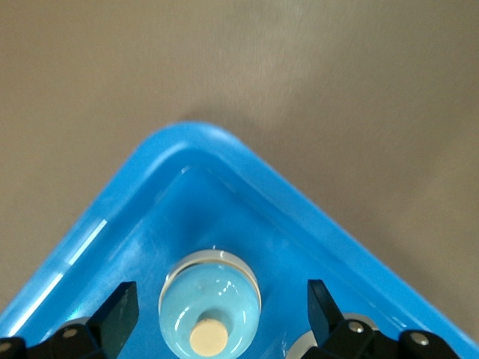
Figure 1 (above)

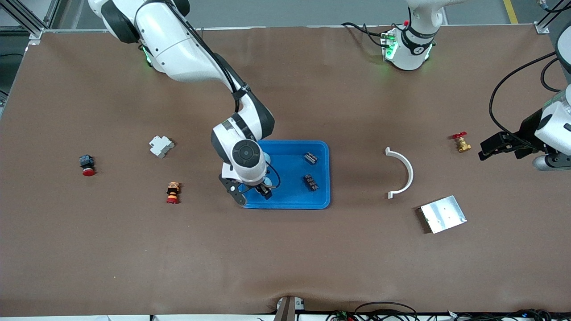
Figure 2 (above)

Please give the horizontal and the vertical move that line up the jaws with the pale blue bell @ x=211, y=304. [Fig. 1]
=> 5 millimetres left / 7 millimetres down.
